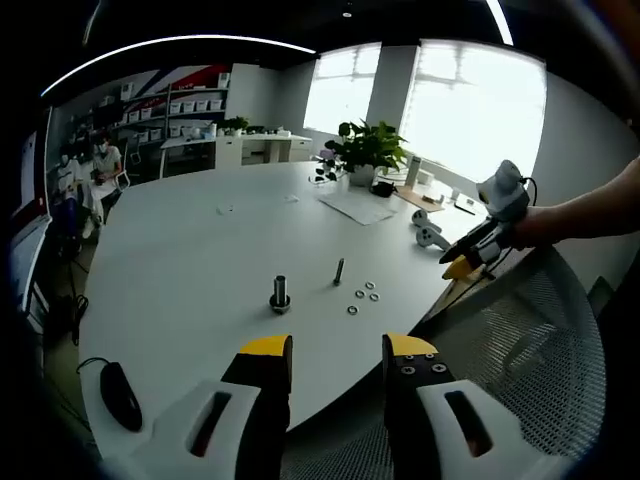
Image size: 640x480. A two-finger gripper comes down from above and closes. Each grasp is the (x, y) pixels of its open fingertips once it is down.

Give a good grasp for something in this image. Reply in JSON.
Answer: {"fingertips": [[263, 295], [296, 292]]}

